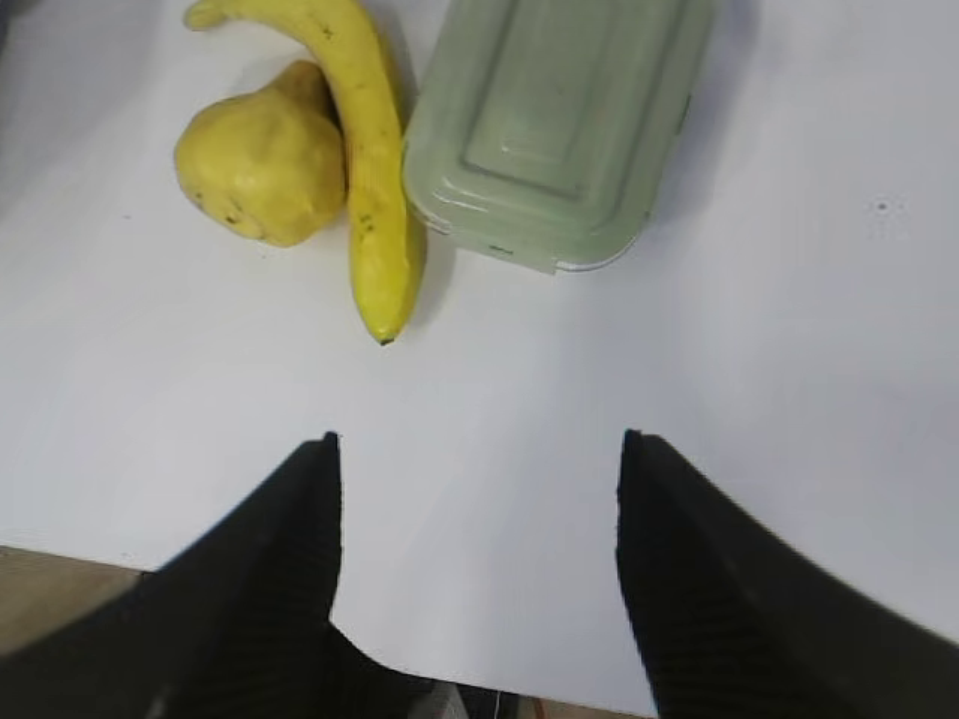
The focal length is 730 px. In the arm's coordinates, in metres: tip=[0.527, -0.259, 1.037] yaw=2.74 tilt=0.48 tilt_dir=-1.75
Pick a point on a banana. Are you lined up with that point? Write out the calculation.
Banana: pixel (361, 150)
Spot straight below the gripper: (520, 404)
Gap right in the picture ≈ -0.067 m
Gap up in the picture ≈ 0.113 m
Picture right, in the arm's axes = (cos(yaw), sin(yaw)) = (cos(2.74), sin(2.74)) = (-0.920, 0.391)
Picture up, in the arm's axes = (-sin(yaw), cos(yaw)) = (-0.391, -0.920)
Move = gap right × picture right + gap up × picture up = -0.067 × (-0.920, 0.391) + 0.113 × (-0.391, -0.920) = (0.017, -0.130) m
Target = tip + move = (0.527, -0.259) + (0.017, -0.130) = (0.544, -0.389) m
Distance to move = √(0.017² + (-0.130)²) = 0.131 m
Lined up (within 0.02 m)? 0.131 ≥ 0.02, so no
